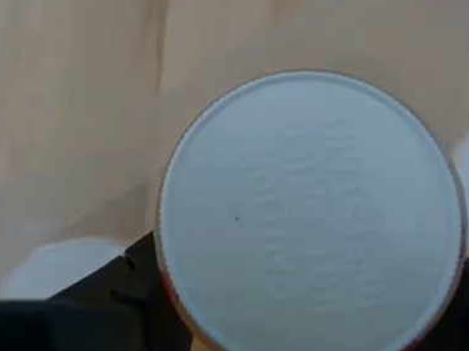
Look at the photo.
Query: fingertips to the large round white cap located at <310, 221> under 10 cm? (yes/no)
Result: Yes.
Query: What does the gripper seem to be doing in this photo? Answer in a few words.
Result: holding a round-lidded container
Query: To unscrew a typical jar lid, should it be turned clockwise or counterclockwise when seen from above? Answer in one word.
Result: counterclockwise
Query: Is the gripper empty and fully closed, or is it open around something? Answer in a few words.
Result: open around an object
